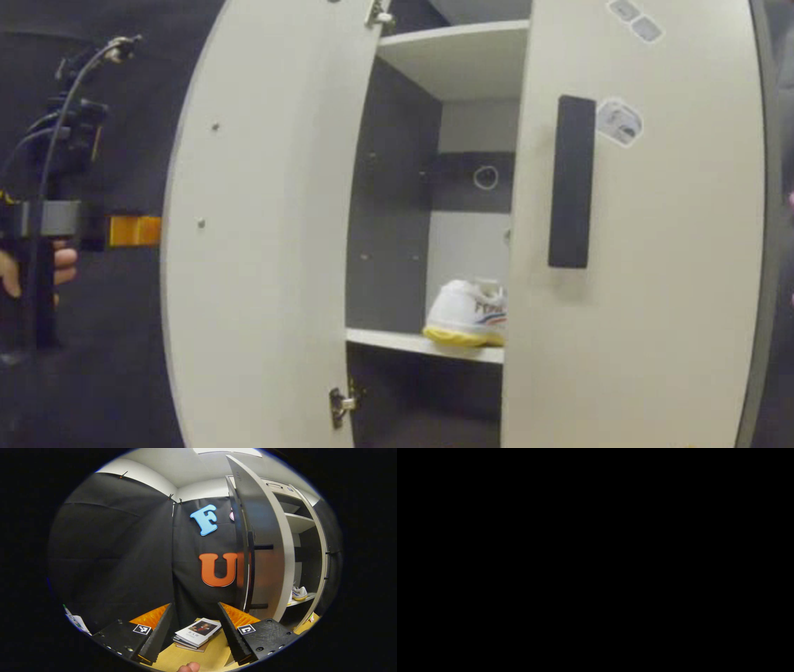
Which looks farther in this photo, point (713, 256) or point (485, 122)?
point (485, 122)

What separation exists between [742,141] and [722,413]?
0.310 m

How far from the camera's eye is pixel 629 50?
14.01 inches

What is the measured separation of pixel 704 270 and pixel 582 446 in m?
0.211

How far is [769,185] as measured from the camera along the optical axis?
330 mm

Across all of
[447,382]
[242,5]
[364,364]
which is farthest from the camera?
[447,382]

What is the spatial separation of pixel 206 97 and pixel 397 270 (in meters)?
0.437

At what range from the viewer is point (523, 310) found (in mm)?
337

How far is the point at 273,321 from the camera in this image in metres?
0.470

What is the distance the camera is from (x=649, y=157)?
34.2 centimetres

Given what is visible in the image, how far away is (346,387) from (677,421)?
0.407 meters

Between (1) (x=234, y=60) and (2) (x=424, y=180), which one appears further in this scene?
(2) (x=424, y=180)

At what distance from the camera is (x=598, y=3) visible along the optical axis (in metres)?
0.365

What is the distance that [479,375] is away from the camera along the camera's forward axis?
0.727 meters

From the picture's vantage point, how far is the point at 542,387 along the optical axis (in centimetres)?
32.7

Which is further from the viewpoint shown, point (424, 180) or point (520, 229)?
point (424, 180)

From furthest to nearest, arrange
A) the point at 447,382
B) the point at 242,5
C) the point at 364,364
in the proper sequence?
the point at 447,382 > the point at 364,364 > the point at 242,5

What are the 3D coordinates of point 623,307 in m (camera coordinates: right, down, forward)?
(0.184, 0.077, 0.329)

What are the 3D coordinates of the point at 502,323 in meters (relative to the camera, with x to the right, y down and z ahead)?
(0.123, 0.134, 0.514)

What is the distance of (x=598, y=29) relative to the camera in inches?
14.20

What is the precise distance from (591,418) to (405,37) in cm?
59.5

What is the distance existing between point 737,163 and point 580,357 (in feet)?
0.851

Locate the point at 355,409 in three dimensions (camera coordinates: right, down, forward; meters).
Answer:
(-0.071, 0.277, 0.571)
